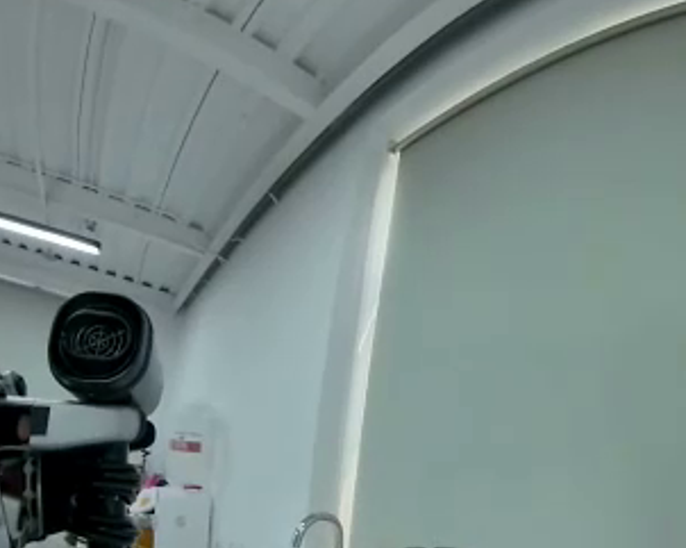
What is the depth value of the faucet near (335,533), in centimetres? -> 68.8 cm
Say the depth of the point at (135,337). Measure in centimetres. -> 23.0 cm
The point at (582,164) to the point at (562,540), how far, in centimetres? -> 97.1 cm
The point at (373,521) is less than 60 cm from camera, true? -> no
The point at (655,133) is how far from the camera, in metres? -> 0.684 m
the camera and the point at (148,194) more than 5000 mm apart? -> no
